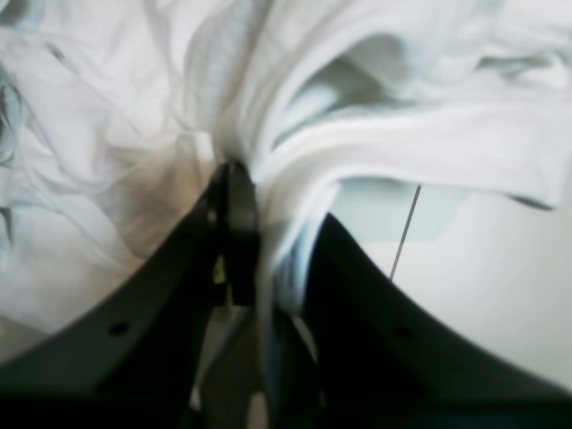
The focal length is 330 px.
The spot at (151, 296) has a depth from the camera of 6 cm.
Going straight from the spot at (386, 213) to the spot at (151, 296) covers 15 cm.
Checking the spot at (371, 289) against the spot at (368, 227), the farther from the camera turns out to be the spot at (368, 227).
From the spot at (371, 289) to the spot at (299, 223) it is 3 cm.
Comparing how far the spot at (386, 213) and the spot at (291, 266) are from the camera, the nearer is the spot at (291, 266).
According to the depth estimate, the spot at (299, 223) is 9 cm from the camera.
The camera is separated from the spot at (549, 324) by 19 cm.
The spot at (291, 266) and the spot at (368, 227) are 11 cm apart.
